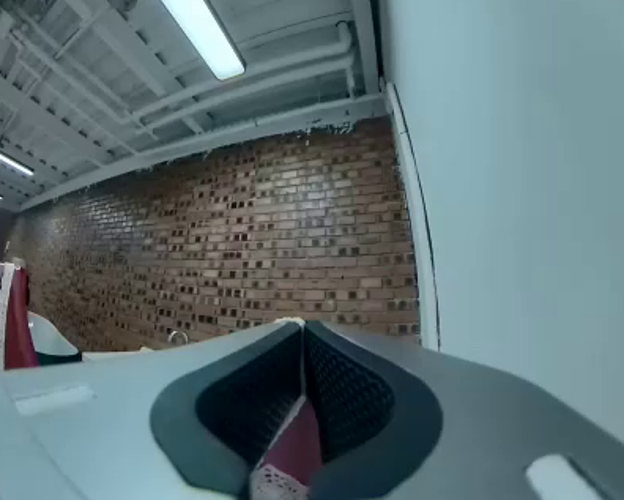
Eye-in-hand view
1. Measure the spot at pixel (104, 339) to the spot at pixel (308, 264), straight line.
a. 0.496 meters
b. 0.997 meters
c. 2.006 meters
c
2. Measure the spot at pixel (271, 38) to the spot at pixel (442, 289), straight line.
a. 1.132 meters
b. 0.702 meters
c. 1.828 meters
c
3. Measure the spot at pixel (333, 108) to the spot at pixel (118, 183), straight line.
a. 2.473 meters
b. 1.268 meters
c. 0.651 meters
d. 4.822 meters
a
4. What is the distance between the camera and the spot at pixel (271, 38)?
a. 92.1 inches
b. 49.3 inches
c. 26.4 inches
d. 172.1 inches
b
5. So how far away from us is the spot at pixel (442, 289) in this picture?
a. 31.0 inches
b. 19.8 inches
a
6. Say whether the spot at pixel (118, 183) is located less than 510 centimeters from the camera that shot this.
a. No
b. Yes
b
